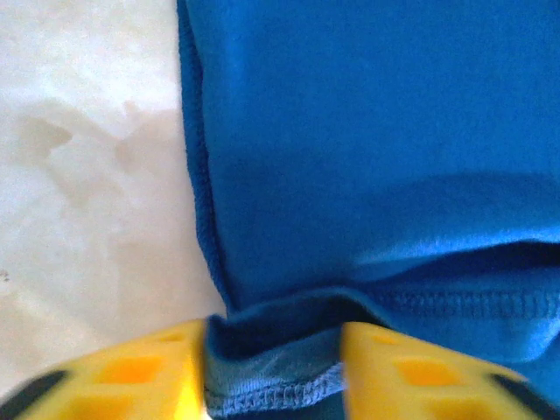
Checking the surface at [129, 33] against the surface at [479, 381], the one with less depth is the surface at [479, 381].
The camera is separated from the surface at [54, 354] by 10 cm.
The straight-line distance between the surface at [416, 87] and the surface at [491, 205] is 4 cm.
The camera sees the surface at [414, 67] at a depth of 10 cm.
